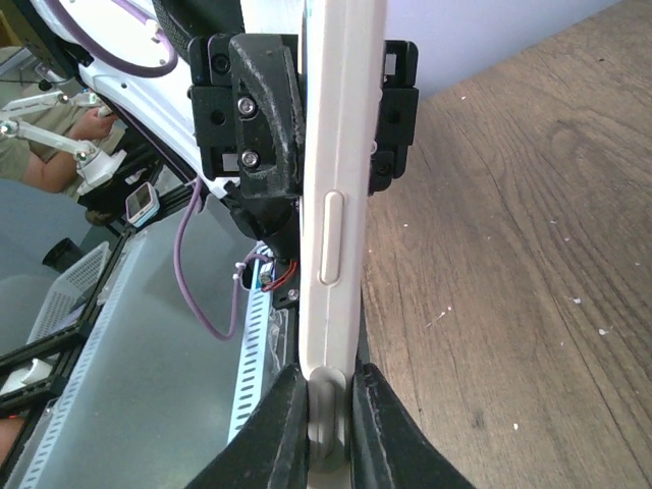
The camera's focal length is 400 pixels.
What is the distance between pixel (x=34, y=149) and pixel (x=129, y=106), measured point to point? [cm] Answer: 105.2 cm
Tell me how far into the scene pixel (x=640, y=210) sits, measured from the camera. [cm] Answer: 36.1 cm
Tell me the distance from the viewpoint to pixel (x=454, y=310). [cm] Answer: 39.3 cm
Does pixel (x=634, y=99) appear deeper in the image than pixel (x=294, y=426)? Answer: Yes
